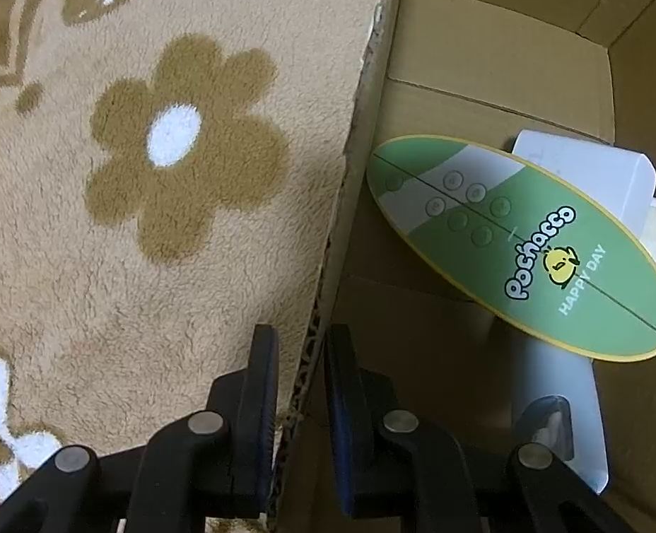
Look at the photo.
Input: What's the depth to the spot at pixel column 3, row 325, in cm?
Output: Approx. 19.6 centimeters
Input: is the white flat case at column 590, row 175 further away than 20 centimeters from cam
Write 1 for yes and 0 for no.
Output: 0
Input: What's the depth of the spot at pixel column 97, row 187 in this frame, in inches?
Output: Approx. 8.1 inches
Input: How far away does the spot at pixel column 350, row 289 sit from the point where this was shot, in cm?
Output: Approx. 18.9 centimeters
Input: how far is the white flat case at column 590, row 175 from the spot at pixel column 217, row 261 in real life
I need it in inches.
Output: Approx. 6.4 inches
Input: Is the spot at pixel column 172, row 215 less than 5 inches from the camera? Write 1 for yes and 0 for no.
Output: 0
